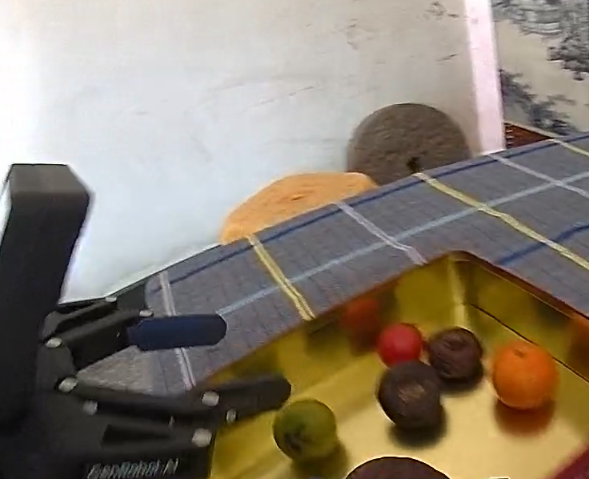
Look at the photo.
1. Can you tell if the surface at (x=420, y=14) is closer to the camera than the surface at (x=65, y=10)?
no
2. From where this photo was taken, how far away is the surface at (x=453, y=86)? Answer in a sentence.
The surface at (x=453, y=86) has a depth from the camera of 1.79 m.
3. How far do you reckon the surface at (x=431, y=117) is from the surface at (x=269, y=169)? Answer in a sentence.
The actual distance between the surface at (x=431, y=117) and the surface at (x=269, y=169) is close to 0.60 m.
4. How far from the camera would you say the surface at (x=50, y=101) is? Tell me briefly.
The surface at (x=50, y=101) sits 1.48 m from the camera.
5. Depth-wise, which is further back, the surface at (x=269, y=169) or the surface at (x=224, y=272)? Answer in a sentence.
Of the two, the surface at (x=269, y=169) and the surface at (x=224, y=272), the farther is the surface at (x=269, y=169).
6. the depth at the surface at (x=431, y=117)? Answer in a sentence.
The range from the camera to the surface at (x=431, y=117) is 1.72 m.
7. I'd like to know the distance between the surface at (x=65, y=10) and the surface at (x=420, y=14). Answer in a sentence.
As the crow flies, the surface at (x=65, y=10) to the surface at (x=420, y=14) is 1.21 m.
